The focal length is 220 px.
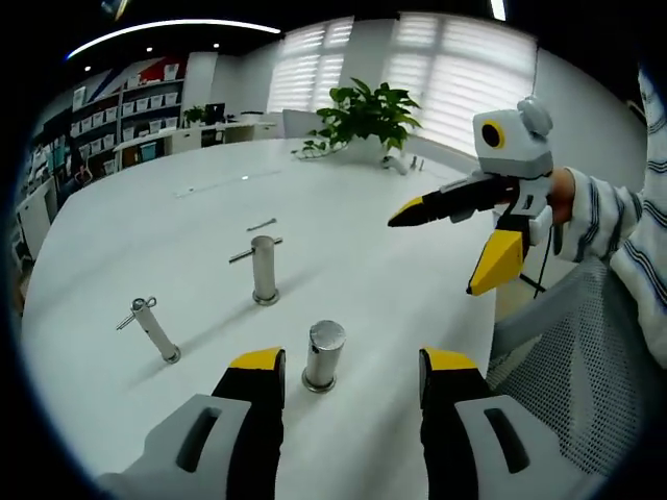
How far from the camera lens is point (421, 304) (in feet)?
0.79

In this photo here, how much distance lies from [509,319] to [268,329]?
27.6cm

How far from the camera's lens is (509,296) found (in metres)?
1.63

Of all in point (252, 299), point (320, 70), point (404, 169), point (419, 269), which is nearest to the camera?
point (252, 299)

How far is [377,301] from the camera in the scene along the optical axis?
0.23m

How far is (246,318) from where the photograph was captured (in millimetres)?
181

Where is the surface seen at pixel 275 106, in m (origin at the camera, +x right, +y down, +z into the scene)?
(-1.302, -2.646, 3.136)

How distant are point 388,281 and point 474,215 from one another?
52.3cm

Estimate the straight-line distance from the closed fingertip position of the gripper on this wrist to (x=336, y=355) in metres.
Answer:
0.01

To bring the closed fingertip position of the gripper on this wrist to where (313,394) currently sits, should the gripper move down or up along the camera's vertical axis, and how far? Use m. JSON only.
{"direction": "down", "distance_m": 0.045}

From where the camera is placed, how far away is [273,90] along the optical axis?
3019 millimetres

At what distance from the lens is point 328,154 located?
2.737ft

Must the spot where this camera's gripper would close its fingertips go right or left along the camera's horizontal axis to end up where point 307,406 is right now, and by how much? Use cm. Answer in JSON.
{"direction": "left", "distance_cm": 3.3}

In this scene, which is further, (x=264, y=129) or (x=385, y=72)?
(x=264, y=129)

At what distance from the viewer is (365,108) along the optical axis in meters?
0.69

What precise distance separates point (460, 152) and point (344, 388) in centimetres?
245.2

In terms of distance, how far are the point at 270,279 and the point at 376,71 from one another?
2.96 metres

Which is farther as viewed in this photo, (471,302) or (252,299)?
(471,302)

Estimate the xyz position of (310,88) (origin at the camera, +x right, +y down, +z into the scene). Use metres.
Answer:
(-0.590, -2.555, 2.632)

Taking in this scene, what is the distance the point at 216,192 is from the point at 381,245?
1.156 ft

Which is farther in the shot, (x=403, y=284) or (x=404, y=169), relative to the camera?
(x=404, y=169)

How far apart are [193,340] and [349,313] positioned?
0.15 metres

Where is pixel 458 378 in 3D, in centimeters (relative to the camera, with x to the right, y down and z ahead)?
(4.5, 5.1, 7.3)

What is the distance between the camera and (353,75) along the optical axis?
2193 mm

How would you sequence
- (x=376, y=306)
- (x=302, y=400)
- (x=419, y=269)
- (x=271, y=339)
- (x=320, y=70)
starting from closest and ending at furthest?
(x=302, y=400) < (x=271, y=339) < (x=376, y=306) < (x=419, y=269) < (x=320, y=70)

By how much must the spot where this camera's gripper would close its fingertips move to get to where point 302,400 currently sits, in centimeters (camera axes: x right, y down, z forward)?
(-3.7, 4.8, 1.7)

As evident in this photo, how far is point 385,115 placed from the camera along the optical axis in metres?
0.70
